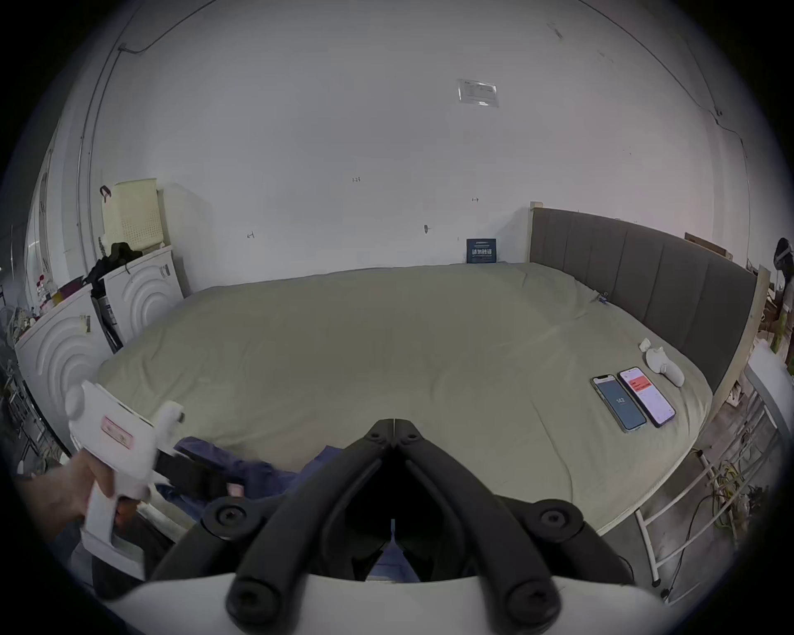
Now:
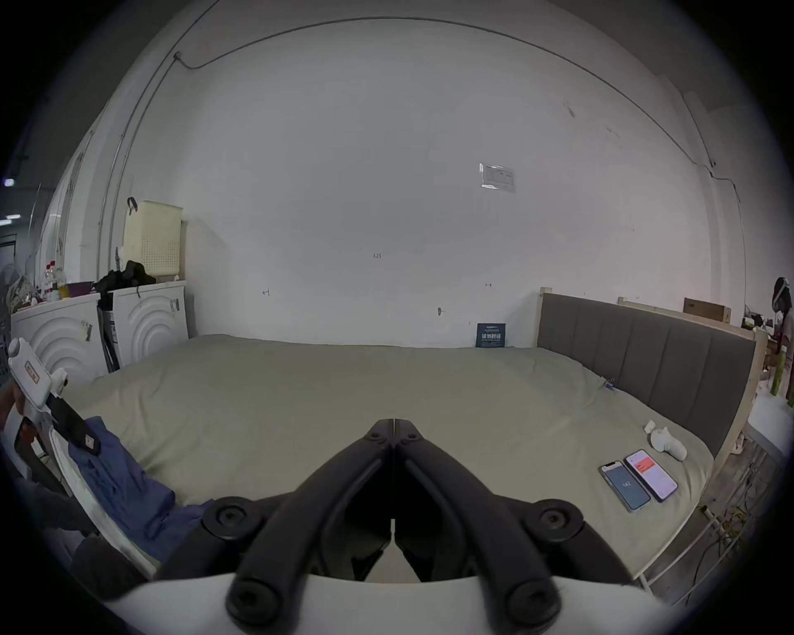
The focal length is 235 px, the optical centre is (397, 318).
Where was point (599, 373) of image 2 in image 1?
[591, 287]
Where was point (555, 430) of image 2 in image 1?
[544, 338]
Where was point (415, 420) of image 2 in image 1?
[399, 330]
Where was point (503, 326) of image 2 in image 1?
[493, 242]
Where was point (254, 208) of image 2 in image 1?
[225, 158]
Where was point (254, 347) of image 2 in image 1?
[246, 290]
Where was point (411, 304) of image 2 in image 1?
[396, 224]
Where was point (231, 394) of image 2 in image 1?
[224, 335]
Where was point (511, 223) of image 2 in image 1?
[495, 137]
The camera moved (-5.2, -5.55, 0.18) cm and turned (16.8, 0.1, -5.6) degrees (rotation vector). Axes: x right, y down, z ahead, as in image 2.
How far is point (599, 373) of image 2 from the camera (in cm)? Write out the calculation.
Same point in image 1: (591, 287)
Lens distortion: too large to triangulate
Depth ≈ 66.3 cm
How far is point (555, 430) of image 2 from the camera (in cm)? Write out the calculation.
Same point in image 1: (544, 338)
Lens distortion: too large to triangulate
Depth ≈ 45.6 cm
